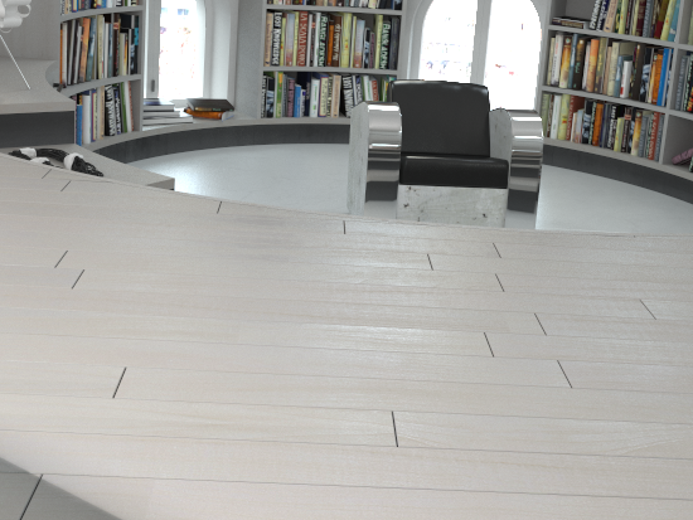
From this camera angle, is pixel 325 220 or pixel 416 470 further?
pixel 325 220

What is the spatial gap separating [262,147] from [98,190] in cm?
396

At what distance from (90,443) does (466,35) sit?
30551mm

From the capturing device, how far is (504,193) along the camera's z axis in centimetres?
515

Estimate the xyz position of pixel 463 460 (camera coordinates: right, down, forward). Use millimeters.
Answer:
(184, 314, 1782)

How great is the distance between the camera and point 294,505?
63.9 inches

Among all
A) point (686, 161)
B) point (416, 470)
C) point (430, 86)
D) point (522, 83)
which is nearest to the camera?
point (416, 470)

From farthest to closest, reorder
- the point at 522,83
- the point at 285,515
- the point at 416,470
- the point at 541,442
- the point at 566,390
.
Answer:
the point at 522,83
the point at 566,390
the point at 541,442
the point at 416,470
the point at 285,515

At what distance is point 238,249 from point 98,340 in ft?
2.14

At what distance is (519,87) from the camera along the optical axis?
32.0 metres

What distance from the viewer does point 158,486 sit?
1.65m

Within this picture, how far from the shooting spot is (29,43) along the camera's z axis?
544 centimetres

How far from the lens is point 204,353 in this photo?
2.12 m

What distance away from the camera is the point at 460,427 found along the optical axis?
1892 mm

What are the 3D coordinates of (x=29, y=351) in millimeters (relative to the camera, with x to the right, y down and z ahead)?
(-577, 166, 2077)

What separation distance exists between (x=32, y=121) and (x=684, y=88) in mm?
3862

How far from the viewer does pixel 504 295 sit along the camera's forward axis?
2549 millimetres

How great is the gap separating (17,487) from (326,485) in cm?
44

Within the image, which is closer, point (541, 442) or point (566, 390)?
point (541, 442)

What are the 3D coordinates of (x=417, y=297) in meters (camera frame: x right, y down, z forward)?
(0.16, 0.08, 2.50)

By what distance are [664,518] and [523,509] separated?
0.21 meters

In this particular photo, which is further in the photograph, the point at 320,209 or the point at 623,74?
the point at 623,74

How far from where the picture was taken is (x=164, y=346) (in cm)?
214
